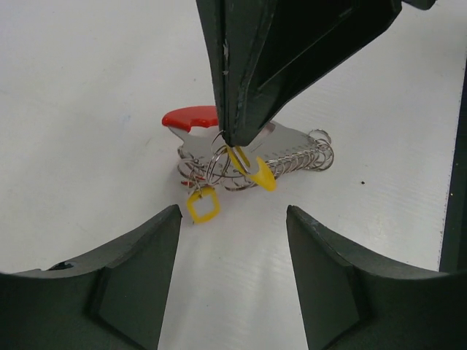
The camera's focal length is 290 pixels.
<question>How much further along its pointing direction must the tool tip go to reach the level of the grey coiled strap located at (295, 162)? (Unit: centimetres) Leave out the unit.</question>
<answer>8.5</answer>
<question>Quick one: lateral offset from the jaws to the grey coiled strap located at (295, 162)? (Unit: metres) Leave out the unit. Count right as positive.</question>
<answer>0.058</answer>
